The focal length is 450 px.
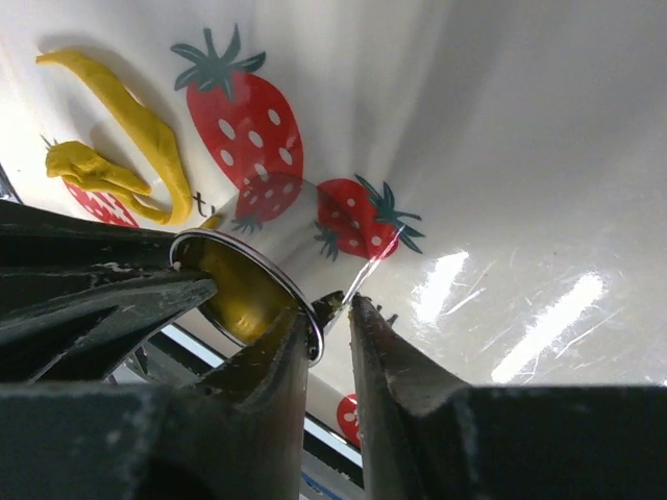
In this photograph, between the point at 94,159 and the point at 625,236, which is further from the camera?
the point at 94,159

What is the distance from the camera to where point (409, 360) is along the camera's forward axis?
0.090 metres

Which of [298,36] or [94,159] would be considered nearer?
[298,36]

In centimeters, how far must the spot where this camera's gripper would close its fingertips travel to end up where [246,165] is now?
5.6

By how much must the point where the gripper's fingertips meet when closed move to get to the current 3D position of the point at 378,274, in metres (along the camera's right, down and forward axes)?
(0.017, -0.009, 0.006)

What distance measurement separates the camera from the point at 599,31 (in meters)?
0.079

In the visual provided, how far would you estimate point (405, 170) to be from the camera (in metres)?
0.121

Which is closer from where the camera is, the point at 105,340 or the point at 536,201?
the point at 536,201

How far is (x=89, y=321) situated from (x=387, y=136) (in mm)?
99

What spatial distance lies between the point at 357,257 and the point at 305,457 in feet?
0.870

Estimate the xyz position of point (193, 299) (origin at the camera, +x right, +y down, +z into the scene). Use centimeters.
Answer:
(-4.7, 1.7, 15.1)

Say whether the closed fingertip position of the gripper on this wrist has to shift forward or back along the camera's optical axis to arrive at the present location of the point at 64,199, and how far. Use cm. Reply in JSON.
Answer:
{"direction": "forward", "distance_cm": 11.1}

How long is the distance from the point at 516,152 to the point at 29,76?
0.670ft

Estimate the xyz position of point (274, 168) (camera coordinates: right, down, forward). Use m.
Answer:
(-0.020, -0.027, 0.149)

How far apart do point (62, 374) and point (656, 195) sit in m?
0.166

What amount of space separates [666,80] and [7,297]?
0.474 ft

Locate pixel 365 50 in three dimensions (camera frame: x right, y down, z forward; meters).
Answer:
(0.007, -0.047, 0.105)

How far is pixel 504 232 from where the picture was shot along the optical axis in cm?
11.7

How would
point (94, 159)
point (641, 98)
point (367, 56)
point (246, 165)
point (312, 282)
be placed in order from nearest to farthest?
point (641, 98)
point (367, 56)
point (312, 282)
point (246, 165)
point (94, 159)

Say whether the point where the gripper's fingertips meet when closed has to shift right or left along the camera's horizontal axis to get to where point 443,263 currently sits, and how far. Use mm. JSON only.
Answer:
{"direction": "right", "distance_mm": 34}

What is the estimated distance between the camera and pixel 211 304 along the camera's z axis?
0.159 meters

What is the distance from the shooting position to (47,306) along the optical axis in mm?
111

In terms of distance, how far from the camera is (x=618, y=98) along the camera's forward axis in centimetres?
8.4

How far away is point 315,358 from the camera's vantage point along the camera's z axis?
0.142 meters

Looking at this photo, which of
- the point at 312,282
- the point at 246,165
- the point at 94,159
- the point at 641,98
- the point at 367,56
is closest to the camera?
the point at 641,98

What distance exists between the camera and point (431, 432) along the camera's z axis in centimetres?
4.2

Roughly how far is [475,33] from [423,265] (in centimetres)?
7.1
